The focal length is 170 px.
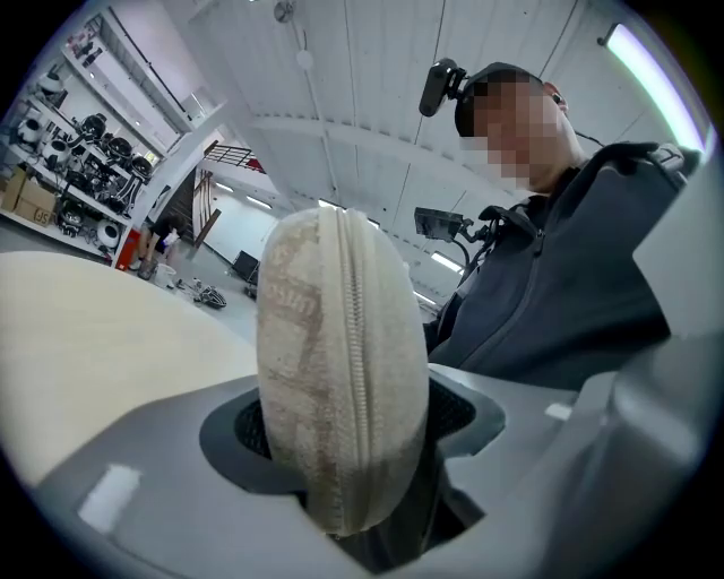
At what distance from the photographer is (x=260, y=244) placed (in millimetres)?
4926

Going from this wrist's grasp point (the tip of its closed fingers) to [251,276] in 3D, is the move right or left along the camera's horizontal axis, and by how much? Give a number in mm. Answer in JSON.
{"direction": "left", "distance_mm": 2929}

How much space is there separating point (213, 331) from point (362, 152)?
246.3 centimetres

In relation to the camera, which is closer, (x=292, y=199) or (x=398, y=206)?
(x=398, y=206)

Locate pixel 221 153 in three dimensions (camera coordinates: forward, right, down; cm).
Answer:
(449.3, -520.6, -506.5)

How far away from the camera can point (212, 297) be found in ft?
7.083

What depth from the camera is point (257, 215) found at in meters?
5.014

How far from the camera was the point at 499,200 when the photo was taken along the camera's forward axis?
4.542 feet

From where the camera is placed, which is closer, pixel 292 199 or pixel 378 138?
pixel 378 138

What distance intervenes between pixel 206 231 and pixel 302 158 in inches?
145.72

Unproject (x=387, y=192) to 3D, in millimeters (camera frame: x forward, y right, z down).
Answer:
(2437, 465, -1433)

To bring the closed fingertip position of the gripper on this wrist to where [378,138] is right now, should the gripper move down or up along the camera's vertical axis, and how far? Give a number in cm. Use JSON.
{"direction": "up", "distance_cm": 168.0}

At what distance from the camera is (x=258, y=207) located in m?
5.037

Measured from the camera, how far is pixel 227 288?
3618 millimetres

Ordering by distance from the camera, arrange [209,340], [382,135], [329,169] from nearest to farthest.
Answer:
[209,340] → [382,135] → [329,169]

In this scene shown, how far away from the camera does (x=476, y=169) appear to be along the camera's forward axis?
132.6 cm

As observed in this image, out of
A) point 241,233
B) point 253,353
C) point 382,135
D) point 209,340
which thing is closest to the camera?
point 209,340

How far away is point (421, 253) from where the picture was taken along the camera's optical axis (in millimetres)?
3532

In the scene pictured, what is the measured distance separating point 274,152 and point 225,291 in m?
3.172

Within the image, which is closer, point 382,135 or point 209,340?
point 209,340

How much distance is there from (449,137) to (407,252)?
8.936 feet

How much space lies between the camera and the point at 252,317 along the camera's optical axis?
10.460 feet

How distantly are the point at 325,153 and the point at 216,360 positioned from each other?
2.908 metres

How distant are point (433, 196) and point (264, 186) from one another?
181.07 inches

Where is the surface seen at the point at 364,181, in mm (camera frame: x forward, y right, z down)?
(2459, 118, -1642)

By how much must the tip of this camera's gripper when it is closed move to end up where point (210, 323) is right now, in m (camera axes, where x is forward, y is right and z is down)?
(0.476, -0.627, 0.111)

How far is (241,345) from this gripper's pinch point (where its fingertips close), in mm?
722
